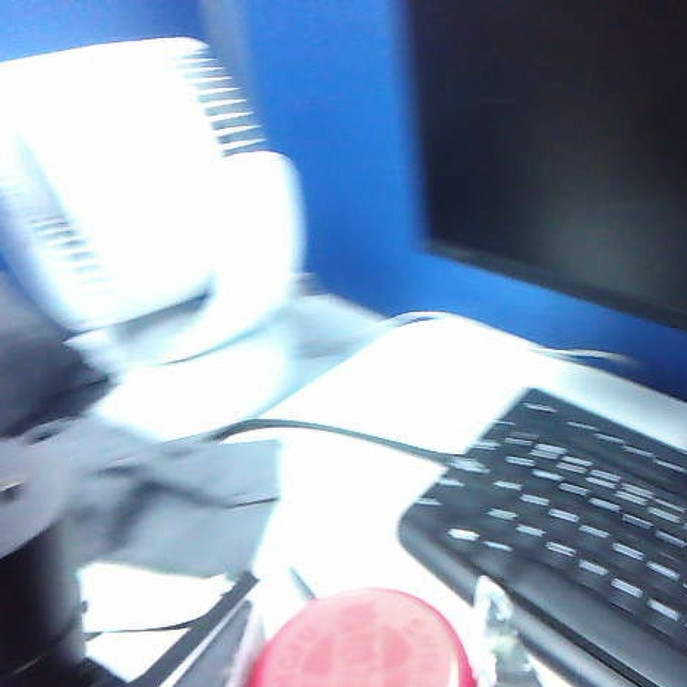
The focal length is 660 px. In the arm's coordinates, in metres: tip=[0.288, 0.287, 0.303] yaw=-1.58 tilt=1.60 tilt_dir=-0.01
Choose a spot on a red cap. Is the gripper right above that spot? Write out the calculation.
Red cap: at (368, 645)
Where the gripper would land: (367, 608)
Offset right in the image ≈ 0.001 m
Offset up in the image ≈ -0.006 m
Image right, in the arm's axes = (cos(yaw), sin(yaw)) = (cos(-1.58), sin(-1.58)) = (-0.009, -1.000)
Image up, in the arm's axes = (-sin(yaw), cos(yaw)) = (1.000, -0.009)
Move = offset right × image right + offset up × image up = 0.001 × (-0.009, -1.000) + (-0.006) × (1.000, -0.009) = (-0.006, -0.001) m
New position = tip + move = (0.288, 0.287) + (-0.006, -0.001) = (0.282, 0.286) m
Distance to move = √((-0.006)² + (-0.001)²) = 0.006 m
Lined up (within 0.02 m)? 0.006 < 0.02, so yes
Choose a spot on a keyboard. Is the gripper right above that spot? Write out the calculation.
Keyboard: at (664, 577)
Where the gripper would land: (367, 608)
Offset right in the image ≈ 0.113 m
Offset up in the image ≈ 0.174 m
Image right, in the arm's axes = (cos(yaw), sin(yaw)) = (cos(-1.58), sin(-1.58)) = (-0.009, -1.000)
Image up, in the arm's axes = (-sin(yaw), cos(yaw)) = (1.000, -0.009)
Move = offset right × image right + offset up × image up = 0.113 × (-0.009, -1.000) + 0.174 × (1.000, -0.009) = (0.173, -0.115) m
New position = tip + move = (0.288, 0.287) + (0.173, -0.115) = (0.461, 0.172) m
Distance to move = √(0.173² + (-0.115)²) = 0.208 m
Lined up (within 0.02 m)? 0.208 ≥ 0.02, so no
